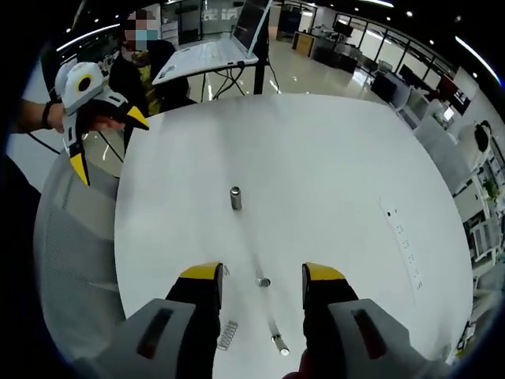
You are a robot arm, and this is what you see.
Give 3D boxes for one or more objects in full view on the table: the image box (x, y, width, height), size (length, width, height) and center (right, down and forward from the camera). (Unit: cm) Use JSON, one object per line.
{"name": "small metal cylinder", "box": [230, 186, 12, 24], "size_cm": [1.7, 1.2, 5.7], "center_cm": [-2.5, 1.7, 26.1]}

